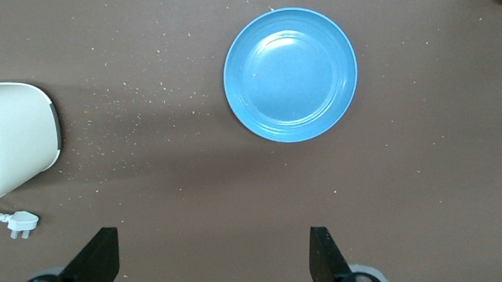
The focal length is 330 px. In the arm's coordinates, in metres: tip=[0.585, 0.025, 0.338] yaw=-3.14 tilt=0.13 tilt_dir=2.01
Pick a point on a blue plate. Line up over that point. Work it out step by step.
Blue plate: at (292, 72)
Going straight down, the gripper lands at: (216, 106)
Offset right in the picture: about 0.117 m
Offset up in the picture: about 0.050 m
Picture right, in the arm's axes = (cos(yaw), sin(yaw)) = (cos(-3.14), sin(-3.14)) = (-1.000, -0.002)
Picture up, in the arm's axes = (-sin(yaw), cos(yaw)) = (0.002, -1.000)
Move = offset right * picture right + offset up * picture up = 0.117 * (-1.000, -0.002) + 0.050 * (0.002, -1.000) = (-0.117, -0.050) m
New position = tip + move = (0.585, 0.025) + (-0.117, -0.050) = (0.468, -0.025) m
Length of the move = sqrt((-0.117)^2 + (-0.050)^2) = 0.127 m
Lined up to begin with (within 0.02 m)? 0.127 >= 0.02, so no
